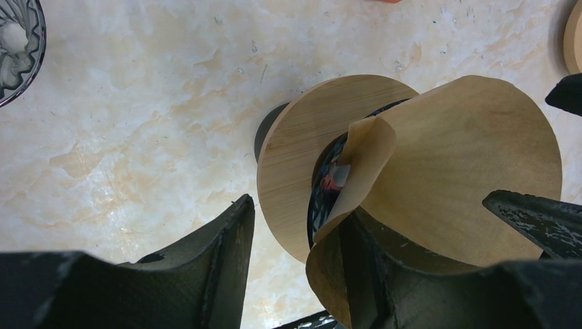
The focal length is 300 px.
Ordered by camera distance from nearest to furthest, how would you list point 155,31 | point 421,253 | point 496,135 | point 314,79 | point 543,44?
point 421,253
point 496,135
point 155,31
point 314,79
point 543,44

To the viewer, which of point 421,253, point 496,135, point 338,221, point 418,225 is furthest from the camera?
point 418,225

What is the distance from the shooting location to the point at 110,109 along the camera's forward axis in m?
0.260

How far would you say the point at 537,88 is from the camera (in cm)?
37.0

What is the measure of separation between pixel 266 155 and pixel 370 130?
0.220 ft

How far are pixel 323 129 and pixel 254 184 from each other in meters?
0.162

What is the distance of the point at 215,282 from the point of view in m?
0.078

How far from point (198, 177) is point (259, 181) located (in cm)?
15.3

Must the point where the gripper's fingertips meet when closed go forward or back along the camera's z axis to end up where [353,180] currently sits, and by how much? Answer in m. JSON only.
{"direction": "back", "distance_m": 0.043}

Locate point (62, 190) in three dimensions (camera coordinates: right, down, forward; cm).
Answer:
(-21.1, 2.3, 26.4)

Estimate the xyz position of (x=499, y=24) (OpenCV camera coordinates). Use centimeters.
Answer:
(23.4, -16.2, 33.7)

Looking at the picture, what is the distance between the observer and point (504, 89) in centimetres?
10.2

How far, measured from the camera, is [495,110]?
11.1cm

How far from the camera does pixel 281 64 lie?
0.288 metres

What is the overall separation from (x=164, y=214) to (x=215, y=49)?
16.6 cm

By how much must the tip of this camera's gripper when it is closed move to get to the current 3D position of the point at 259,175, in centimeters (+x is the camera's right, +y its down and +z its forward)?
(-1.9, -1.3, 0.9)

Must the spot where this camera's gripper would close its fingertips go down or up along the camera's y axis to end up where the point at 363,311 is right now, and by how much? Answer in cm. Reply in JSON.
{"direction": "down", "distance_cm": 2.6}

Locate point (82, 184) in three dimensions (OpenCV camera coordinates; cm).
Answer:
(-19.4, 1.8, 26.7)

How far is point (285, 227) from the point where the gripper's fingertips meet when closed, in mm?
26

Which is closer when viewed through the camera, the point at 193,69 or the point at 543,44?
the point at 193,69

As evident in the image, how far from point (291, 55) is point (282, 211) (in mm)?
180

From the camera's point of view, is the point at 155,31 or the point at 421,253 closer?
the point at 421,253

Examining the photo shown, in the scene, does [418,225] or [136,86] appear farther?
[136,86]

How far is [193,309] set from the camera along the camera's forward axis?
0.204ft

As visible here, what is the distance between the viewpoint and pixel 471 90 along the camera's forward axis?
0.102m

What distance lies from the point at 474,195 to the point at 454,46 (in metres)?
0.261

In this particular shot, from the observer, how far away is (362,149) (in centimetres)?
10.8
